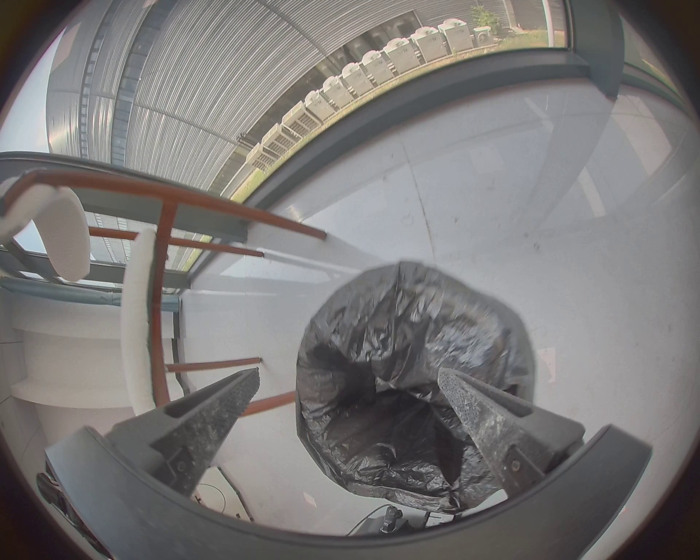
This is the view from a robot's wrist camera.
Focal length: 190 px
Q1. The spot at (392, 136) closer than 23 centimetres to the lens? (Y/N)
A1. N.

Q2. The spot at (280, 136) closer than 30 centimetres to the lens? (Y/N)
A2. N.

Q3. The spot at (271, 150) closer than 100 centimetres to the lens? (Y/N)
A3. Y.

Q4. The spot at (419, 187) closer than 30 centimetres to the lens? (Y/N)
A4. N.

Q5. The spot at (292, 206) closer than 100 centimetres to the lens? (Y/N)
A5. Y.

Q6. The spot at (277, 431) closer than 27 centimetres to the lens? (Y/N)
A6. N.

